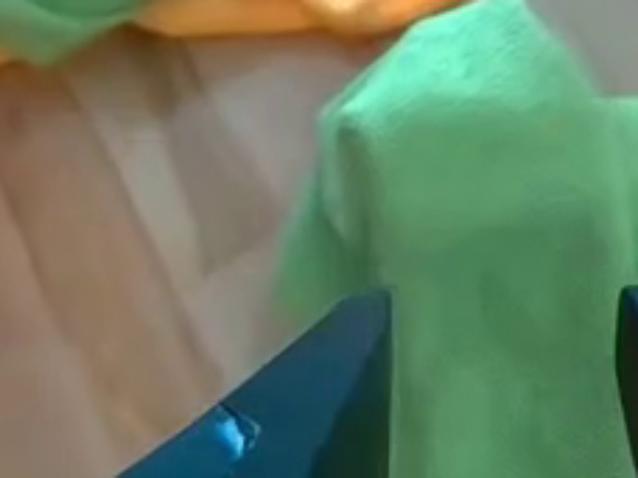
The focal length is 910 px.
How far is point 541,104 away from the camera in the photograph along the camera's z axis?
0.750ft

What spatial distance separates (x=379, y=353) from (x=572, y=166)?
0.498 feet

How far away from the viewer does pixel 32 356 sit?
0.328m

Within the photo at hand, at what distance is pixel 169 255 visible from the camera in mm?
320

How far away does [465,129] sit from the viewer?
226mm

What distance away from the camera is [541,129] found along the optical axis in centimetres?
22.7

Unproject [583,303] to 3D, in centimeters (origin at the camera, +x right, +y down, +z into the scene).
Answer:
(6.9, 1.7, 23.1)

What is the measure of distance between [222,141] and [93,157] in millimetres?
50

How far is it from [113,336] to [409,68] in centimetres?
14.5

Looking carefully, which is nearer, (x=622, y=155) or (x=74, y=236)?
(x=622, y=155)

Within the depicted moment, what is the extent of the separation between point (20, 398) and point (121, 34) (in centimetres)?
13.5

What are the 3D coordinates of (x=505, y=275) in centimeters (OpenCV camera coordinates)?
(4.9, 0.9, 23.4)

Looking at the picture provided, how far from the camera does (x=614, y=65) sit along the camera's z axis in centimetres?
28.1

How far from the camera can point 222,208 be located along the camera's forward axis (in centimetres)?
31.7

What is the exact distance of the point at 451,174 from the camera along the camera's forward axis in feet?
0.745

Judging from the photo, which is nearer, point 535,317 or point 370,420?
point 370,420

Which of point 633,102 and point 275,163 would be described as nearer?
point 633,102
